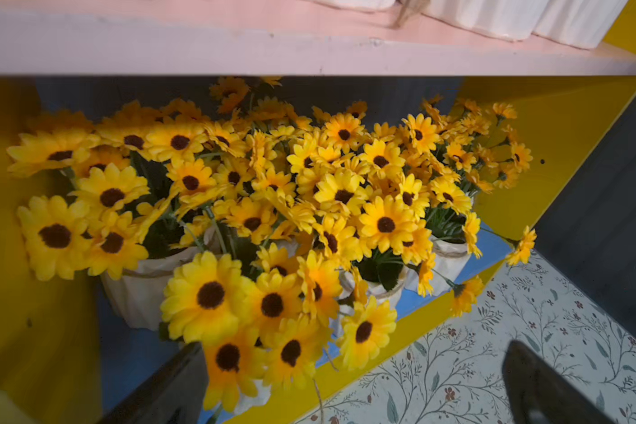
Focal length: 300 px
Operator: how should the end effector move to reach the sunflower at (x=53, y=224), relative to itself
Reply in plain English.
Robot: Go 14.5 cm left, 0.5 cm up and 6.1 cm forward.
